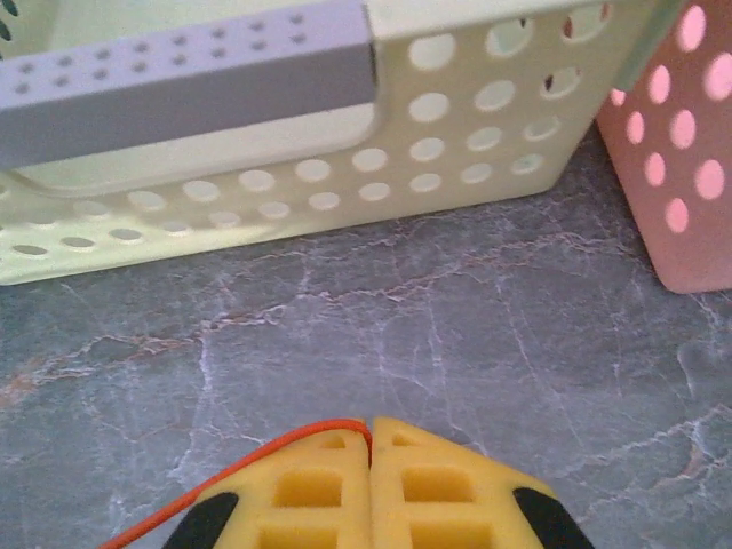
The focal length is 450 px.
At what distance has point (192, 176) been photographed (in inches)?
4.09

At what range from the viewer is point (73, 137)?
0.250 ft

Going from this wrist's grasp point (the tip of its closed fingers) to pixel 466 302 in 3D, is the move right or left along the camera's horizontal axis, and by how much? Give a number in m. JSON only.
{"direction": "right", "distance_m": 0.028}

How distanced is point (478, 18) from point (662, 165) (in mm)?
75

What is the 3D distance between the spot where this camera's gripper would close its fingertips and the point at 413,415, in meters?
0.032

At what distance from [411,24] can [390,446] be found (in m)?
0.069

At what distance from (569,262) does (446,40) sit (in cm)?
8.3

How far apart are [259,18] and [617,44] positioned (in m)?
0.066

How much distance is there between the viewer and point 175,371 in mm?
134

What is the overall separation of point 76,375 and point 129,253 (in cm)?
4.1

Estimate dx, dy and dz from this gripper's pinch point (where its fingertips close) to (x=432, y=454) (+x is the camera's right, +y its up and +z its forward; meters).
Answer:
(0.010, 0.005, -0.019)

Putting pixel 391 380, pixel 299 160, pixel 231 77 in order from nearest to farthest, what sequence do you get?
pixel 231 77, pixel 299 160, pixel 391 380

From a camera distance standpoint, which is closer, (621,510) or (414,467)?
(414,467)

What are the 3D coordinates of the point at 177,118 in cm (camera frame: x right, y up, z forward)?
(-3.3, 2.6, 7.6)

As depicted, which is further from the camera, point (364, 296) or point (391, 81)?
point (364, 296)

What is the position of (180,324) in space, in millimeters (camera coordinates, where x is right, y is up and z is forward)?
(-60, -17, 140)

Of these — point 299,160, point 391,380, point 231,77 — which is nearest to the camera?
point 231,77

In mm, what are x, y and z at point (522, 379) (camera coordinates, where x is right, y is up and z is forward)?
(42, -30, 124)

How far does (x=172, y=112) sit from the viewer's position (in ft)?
0.243

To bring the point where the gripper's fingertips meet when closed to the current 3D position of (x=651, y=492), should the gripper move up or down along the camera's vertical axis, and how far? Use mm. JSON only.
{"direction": "down", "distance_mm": 20}

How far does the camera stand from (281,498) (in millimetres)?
70

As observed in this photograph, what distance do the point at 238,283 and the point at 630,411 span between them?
0.392ft

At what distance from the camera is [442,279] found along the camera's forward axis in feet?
0.453

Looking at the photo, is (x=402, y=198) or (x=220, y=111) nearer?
(x=220, y=111)

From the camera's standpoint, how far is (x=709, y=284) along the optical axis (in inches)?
4.70

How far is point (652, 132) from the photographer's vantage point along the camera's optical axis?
114 millimetres

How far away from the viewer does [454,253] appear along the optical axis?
0.141m
